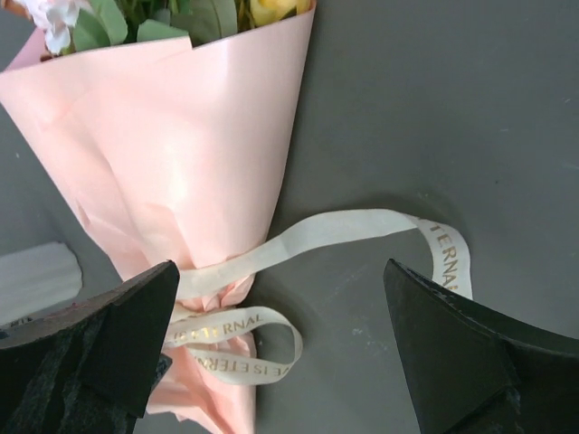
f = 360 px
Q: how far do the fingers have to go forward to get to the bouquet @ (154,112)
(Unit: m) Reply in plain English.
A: In the pointing direction, the distance still to close between the jaws and the bouquet @ (154,112) is 0.111 m.
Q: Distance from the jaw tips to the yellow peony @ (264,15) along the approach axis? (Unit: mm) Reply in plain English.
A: For the fingertips to be even with the yellow peony @ (264,15), the arm must advance 142 mm.
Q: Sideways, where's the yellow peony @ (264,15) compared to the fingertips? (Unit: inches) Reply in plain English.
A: The lateral shift required before the jaws line up with the yellow peony @ (264,15) is 0.4 in left.
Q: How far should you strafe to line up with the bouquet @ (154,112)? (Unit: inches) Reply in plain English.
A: Measured sideways from the fingers, the position of the bouquet @ (154,112) is 3.1 in left.
